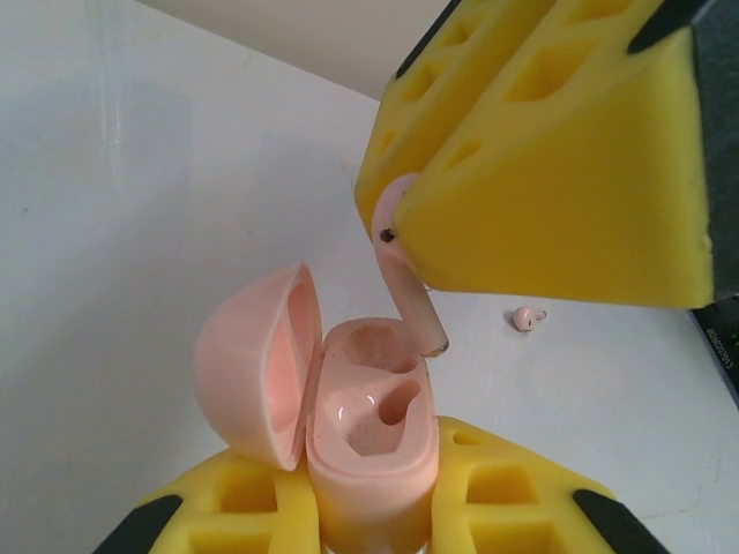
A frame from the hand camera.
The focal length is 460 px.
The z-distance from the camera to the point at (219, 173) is 329 mm.
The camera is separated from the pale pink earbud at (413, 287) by 75 mm.
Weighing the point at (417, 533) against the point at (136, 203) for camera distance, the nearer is the point at (417, 533).
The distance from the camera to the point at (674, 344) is 350 mm.
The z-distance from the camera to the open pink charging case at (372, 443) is 72 mm.
